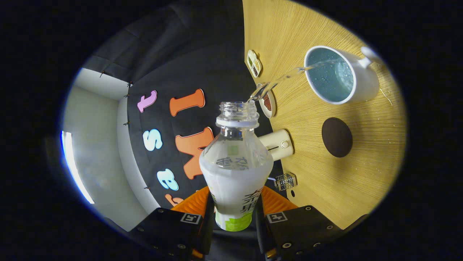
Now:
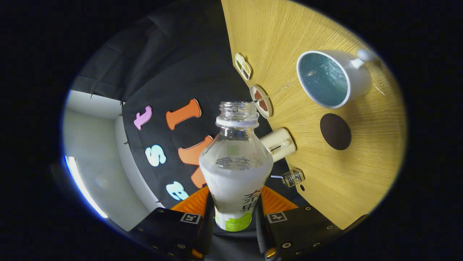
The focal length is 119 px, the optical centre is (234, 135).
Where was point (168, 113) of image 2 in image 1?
[172, 99]
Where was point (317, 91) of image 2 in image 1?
[322, 88]
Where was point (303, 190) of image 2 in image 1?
[293, 196]
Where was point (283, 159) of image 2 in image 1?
[279, 161]
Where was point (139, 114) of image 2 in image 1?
[143, 97]
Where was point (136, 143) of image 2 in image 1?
[136, 125]
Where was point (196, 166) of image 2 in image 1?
[191, 156]
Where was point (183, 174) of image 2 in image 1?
[176, 162]
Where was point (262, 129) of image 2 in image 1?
[262, 129]
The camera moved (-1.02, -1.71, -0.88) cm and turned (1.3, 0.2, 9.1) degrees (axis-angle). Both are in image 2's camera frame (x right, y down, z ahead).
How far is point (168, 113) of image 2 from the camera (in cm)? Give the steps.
Same point in image 1: (172, 99)
Lens distortion: too large to triangulate
Estimated depth ≈ 82.5 cm
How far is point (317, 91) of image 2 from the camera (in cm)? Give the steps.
Same point in image 1: (322, 88)
Lens distortion: too large to triangulate
Estimated depth ≈ 12.9 cm
